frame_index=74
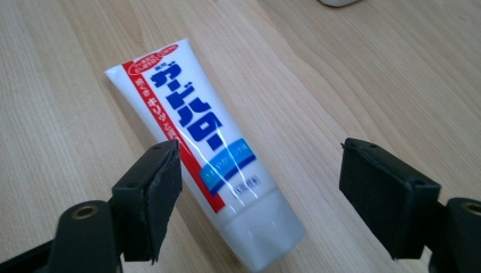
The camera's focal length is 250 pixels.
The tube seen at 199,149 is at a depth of 12.6cm.
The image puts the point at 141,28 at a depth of 19.1cm.
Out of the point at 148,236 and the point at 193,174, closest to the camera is the point at 148,236.
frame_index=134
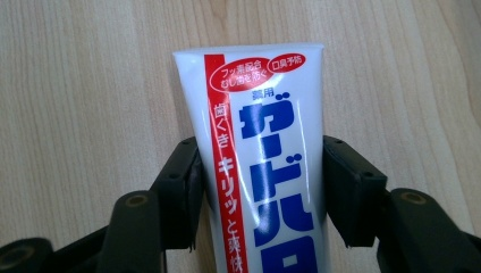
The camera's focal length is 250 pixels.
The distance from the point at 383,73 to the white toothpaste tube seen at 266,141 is 7.7cm.
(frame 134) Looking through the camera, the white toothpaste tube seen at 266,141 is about 7.3cm away.
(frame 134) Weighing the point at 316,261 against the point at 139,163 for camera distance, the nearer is the point at 316,261.
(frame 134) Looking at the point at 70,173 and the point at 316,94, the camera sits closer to the point at 316,94.
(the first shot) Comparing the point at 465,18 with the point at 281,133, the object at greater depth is the point at 465,18.
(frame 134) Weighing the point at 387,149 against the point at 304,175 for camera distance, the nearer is the point at 304,175.
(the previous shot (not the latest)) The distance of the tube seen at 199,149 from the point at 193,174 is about 1.3cm.
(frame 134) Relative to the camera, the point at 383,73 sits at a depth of 11.3cm.
